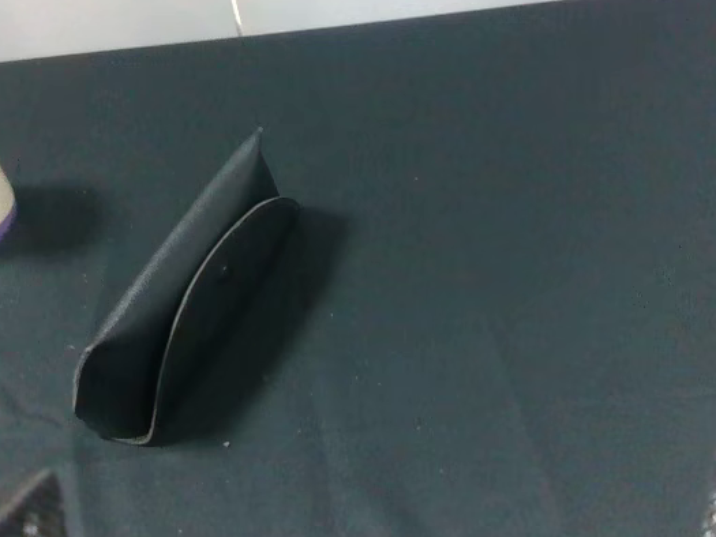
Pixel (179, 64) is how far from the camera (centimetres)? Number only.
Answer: 64.2
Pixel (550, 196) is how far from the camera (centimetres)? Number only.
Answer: 51.8
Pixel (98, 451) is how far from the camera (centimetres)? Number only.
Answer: 41.9
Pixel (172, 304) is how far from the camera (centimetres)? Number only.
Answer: 41.0
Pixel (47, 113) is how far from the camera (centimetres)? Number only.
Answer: 61.2
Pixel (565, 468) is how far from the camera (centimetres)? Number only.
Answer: 39.6
